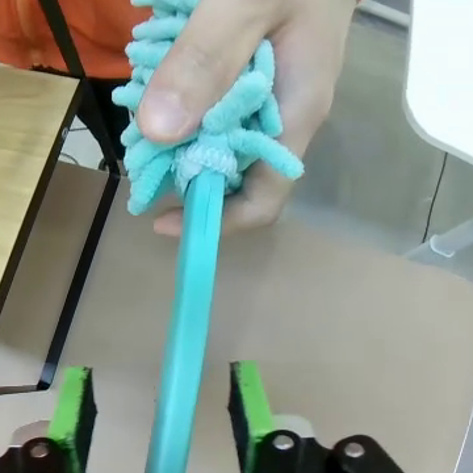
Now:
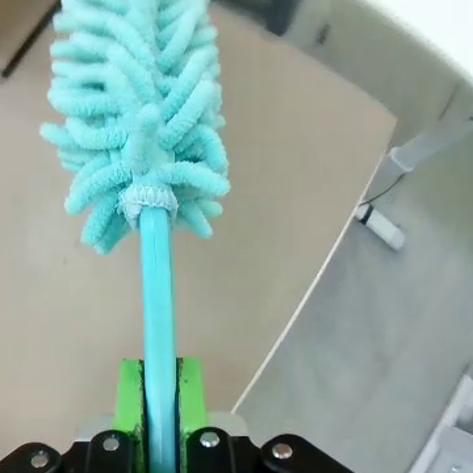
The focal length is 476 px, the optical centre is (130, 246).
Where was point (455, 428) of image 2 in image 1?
out of view
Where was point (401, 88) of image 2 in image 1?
[400, 142]
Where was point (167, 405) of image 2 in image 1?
moved
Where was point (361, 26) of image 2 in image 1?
[343, 87]
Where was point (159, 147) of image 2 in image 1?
moved
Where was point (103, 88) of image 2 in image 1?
moved
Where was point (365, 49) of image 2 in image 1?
[354, 111]
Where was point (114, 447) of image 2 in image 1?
on the gripper
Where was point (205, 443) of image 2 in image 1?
on the gripper
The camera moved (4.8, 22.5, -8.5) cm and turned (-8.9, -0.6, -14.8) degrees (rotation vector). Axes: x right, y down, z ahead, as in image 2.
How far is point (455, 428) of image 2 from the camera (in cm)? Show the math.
In image 1: out of view, so can't triangulate
Estimated depth ≈ 116.8 cm
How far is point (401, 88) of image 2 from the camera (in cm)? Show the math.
In image 1: (400, 142)
Lens distortion: too large to triangulate
Estimated depth ≈ 131.6 cm
